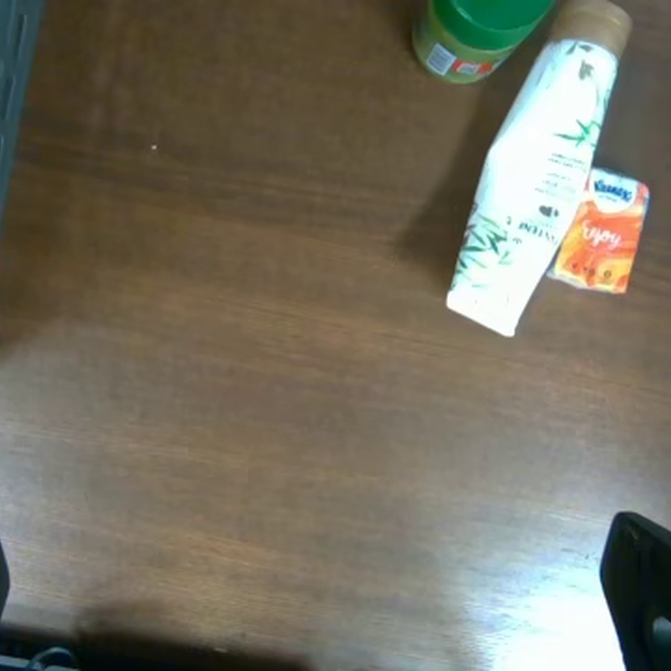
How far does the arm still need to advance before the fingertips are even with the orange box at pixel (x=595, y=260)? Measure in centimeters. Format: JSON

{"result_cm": 31.2}

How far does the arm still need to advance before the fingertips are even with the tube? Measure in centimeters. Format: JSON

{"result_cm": 33.0}

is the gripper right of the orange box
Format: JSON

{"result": false}

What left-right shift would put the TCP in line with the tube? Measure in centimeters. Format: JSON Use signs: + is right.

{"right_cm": 15.0}

